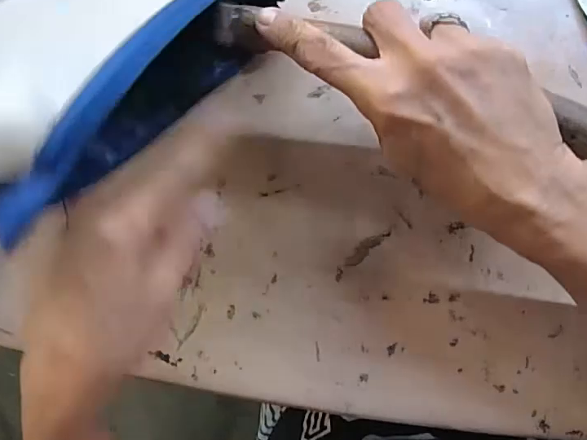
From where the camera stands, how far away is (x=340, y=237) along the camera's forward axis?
27.5cm

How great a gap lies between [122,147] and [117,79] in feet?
0.23

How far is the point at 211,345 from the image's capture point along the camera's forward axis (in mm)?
285

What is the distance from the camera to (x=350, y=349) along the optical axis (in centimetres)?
27.1

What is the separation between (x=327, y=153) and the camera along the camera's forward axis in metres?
0.28

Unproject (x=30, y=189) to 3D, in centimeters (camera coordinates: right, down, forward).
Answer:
(-9.1, -1.3, 15.6)

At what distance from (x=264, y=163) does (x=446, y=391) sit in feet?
0.54

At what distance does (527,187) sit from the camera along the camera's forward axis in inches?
7.02

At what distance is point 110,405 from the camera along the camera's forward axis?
196mm

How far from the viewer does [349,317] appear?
0.27 m

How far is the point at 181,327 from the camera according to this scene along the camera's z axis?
0.29m

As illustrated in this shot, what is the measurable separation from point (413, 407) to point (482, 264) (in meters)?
0.09

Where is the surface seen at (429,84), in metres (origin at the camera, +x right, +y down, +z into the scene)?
(0.049, -0.051, 0.176)

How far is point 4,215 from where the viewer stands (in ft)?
0.51

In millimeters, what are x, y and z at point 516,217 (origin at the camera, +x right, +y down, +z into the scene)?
(86, -3, 182)
